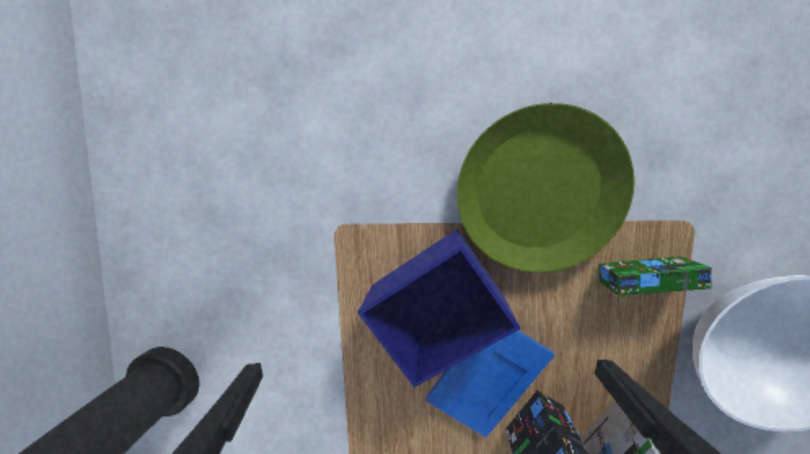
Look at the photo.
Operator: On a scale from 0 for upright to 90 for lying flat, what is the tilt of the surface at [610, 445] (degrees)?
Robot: 21
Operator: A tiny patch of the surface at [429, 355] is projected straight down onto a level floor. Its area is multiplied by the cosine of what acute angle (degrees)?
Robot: 90
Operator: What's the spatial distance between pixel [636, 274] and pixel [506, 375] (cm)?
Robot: 17.0
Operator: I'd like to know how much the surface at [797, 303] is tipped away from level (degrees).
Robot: 40
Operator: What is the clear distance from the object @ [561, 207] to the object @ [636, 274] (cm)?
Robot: 1.9
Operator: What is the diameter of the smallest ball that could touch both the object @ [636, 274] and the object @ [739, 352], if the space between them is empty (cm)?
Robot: 1.5
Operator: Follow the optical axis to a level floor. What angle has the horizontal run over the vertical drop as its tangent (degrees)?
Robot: 12
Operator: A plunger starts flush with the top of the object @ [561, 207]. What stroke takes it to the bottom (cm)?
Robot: 1.6
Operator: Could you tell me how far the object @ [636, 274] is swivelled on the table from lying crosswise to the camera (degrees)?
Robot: 8
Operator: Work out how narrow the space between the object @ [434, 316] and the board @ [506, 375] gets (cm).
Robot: 0.6
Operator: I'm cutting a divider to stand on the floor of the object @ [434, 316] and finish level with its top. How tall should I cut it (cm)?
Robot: 7.0
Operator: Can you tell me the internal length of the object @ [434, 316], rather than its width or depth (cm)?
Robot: 10.7
